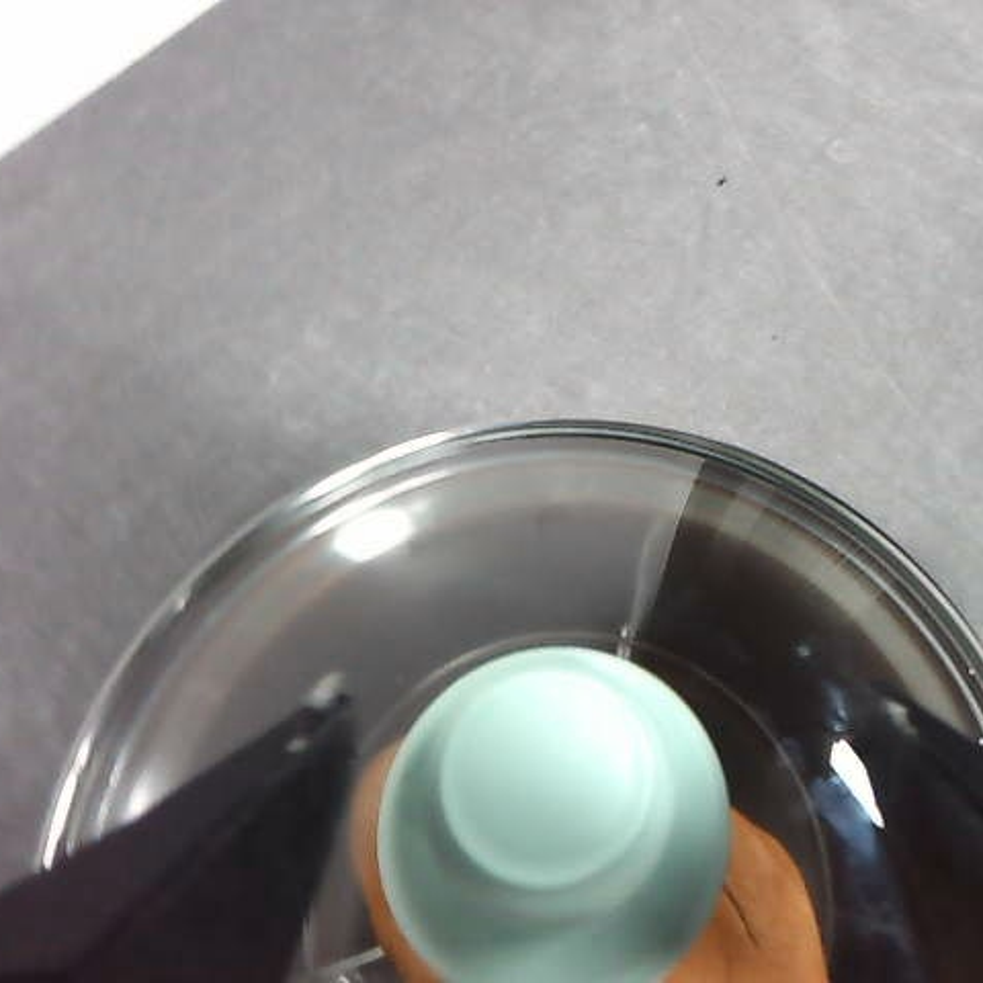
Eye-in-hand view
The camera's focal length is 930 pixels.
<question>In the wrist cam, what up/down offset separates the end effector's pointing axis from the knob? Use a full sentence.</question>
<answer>In the eye-in-hand camera, the up/down gap between the gripper's aim and the knob is 0.1 centimeters down.</answer>
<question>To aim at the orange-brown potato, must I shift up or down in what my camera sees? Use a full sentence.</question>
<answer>For the jaws to point directly at the orange-brown potato, the camera frame direction is down.</answer>
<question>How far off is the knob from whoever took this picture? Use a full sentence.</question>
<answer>The distance between the lens and the knob is 10.7 centimeters.</answer>
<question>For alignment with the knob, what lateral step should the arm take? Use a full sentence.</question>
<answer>To line the gripper up with the knob, it needs to move 0.8 centimeters to the left.</answer>
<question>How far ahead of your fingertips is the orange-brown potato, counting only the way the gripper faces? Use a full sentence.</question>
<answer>The along-axis distance from the fingertips to the orange-brown potato works out to 1.0 centimeters.</answer>
